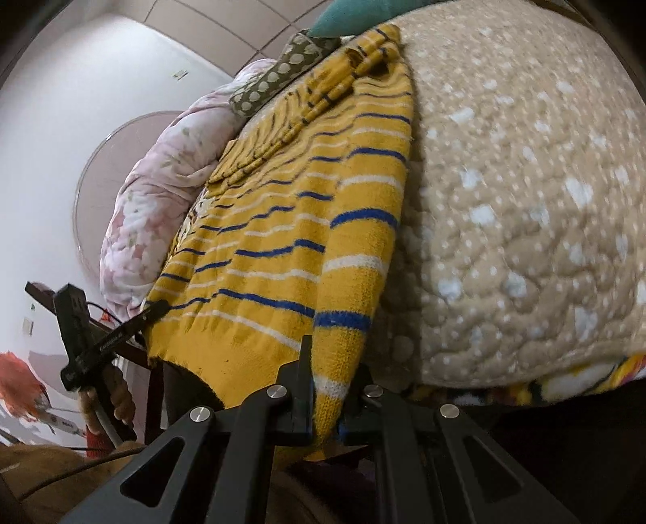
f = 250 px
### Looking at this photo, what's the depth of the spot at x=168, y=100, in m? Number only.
1.361

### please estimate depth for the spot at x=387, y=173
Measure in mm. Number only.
112

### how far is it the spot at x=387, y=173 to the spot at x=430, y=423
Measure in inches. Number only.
4.3

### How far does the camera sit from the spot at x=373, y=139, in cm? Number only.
12.5

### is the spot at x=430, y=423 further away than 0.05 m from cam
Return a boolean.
true

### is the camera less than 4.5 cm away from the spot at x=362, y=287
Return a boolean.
false

